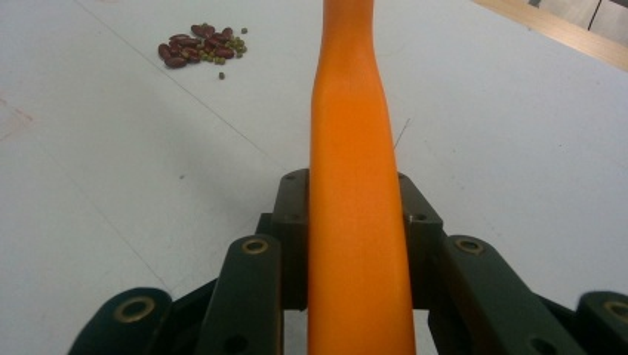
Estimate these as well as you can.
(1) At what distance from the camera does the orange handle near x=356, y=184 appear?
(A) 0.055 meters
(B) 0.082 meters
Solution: B
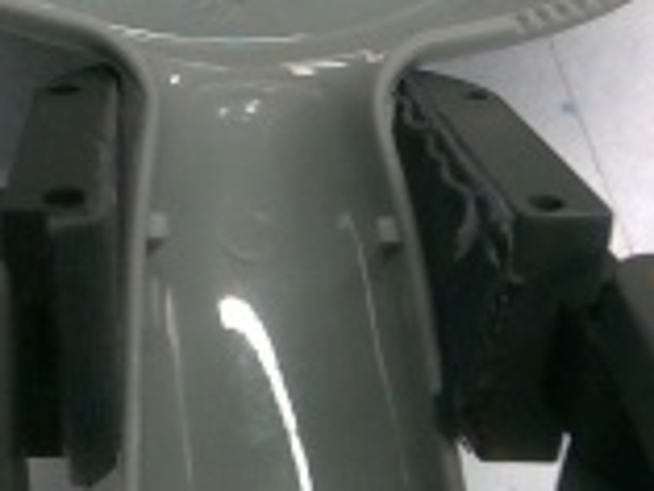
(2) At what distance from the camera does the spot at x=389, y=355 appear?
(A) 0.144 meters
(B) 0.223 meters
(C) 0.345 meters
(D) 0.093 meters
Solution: D
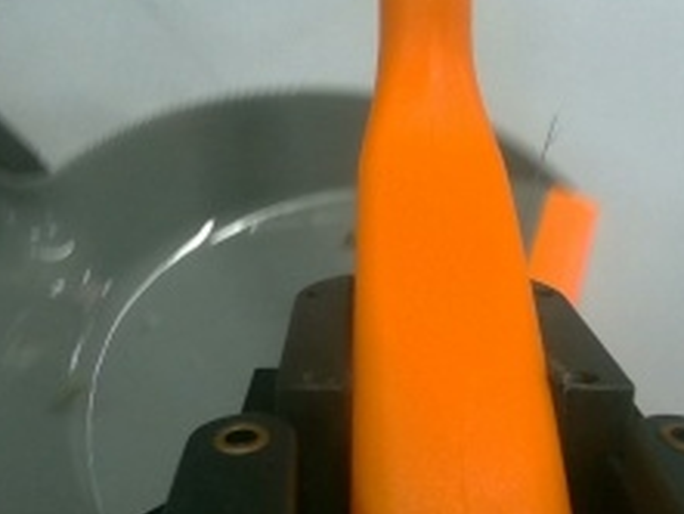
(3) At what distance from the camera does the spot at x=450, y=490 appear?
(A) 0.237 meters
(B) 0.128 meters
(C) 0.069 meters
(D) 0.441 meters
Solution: C
